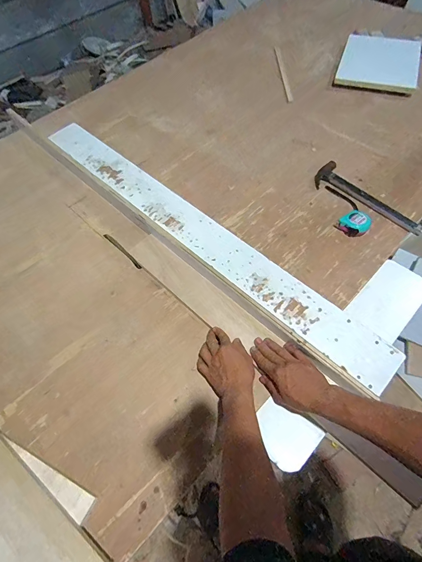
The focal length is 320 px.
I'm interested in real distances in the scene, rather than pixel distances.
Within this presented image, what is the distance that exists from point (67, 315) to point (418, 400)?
4.536ft

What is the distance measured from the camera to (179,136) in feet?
3.489

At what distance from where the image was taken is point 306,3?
1452 millimetres

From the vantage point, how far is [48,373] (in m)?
0.677

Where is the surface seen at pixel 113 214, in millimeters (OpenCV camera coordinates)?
(-278, -190, 899)

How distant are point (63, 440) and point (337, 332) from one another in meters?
0.585

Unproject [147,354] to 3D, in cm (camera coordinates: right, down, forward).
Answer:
(-13.8, 16.0, 68.5)

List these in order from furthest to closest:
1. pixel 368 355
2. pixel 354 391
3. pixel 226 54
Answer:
pixel 226 54
pixel 368 355
pixel 354 391

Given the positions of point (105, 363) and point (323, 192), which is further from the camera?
point (323, 192)

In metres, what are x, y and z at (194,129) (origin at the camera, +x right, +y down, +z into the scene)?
(-0.055, -0.512, 1.072)

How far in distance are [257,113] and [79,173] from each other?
0.647 m

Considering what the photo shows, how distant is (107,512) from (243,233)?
0.651 metres

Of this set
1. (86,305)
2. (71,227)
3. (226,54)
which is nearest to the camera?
(86,305)

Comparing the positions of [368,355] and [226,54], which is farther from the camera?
[226,54]

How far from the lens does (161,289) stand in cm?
76.3

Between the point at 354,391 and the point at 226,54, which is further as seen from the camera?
the point at 226,54

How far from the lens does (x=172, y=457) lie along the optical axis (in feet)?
1.929

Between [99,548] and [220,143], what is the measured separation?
105.8 cm

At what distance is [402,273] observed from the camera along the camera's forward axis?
75.4cm

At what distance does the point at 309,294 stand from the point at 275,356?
0.595ft

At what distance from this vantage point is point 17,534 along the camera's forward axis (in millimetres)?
506

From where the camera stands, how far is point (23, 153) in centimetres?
102.8

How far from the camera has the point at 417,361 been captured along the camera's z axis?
4.481 ft
